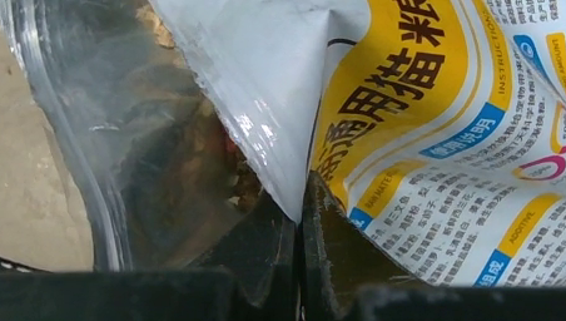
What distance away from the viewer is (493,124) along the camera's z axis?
0.158 m

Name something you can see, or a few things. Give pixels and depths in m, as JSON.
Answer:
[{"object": "bag", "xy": [465, 47], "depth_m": 0.149}]

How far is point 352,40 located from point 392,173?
0.180 ft

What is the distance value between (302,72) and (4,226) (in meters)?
0.371

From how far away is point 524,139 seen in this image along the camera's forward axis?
0.163 m

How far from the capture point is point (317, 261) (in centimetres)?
8.8

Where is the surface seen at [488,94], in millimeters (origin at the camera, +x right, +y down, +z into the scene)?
(59, -19, 153)

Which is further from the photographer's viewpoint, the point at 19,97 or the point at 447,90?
the point at 19,97

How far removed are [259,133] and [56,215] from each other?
0.341 meters

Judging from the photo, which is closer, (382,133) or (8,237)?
(382,133)

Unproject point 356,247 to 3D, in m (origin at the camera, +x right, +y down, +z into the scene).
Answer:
(0.013, 0.015, 0.094)

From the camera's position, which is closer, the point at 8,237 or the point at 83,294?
the point at 83,294

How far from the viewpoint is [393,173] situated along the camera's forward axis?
17.4cm

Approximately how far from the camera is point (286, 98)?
4.66 inches

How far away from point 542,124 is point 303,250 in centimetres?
10.4

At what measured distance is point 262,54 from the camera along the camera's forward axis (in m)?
0.122

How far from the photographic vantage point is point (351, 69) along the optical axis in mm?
140

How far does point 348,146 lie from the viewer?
16.0 centimetres
